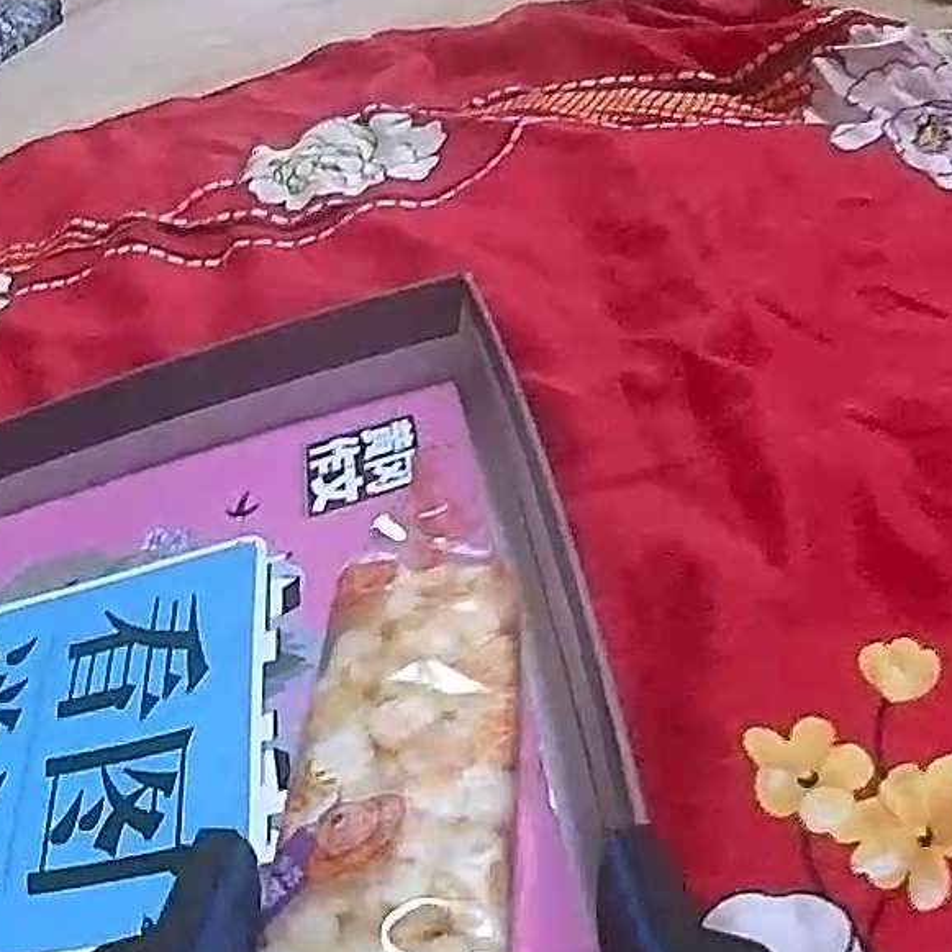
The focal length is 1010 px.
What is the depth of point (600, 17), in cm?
41.8
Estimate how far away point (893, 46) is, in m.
0.34
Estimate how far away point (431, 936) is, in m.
0.11
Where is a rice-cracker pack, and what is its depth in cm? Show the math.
Position in the image: (400, 828)
Edges: (286, 804), (511, 840)
Size in pixels = sqrt((511 - 286)**2 + (840 - 804)**2) = 228 px
Physical size ~ 3.0 cm
Depth = focal length * physical size / size in pixels = 1010 * 3.0 / 228 = 13.3 cm
